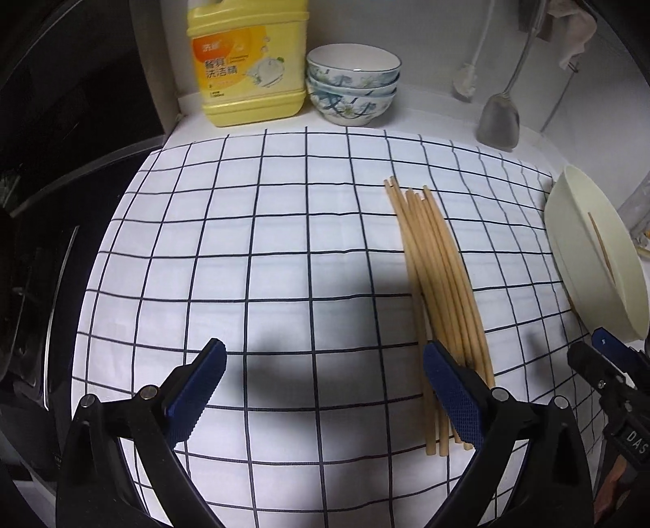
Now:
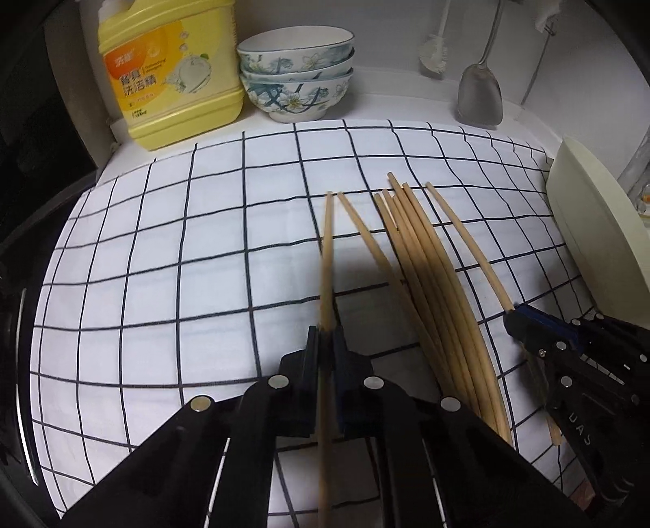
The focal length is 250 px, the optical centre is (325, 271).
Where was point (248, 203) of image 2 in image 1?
[309, 182]
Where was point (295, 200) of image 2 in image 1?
[344, 185]
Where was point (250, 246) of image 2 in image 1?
[310, 211]
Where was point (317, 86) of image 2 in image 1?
[368, 101]
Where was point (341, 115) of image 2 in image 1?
[382, 124]
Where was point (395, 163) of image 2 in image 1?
[420, 170]
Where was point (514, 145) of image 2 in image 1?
[523, 167]
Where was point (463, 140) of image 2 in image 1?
[478, 158]
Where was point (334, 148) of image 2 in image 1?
[375, 151]
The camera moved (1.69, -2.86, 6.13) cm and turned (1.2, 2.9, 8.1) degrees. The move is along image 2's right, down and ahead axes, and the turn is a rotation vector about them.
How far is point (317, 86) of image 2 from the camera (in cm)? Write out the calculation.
Match in image 1: (368, 101)
Lens distortion: too large to triangulate
Depth ≈ 17.8 cm
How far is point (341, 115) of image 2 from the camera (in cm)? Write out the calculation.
Match in image 1: (382, 124)
Lens distortion: too large to triangulate
Depth ≈ 24.6 cm
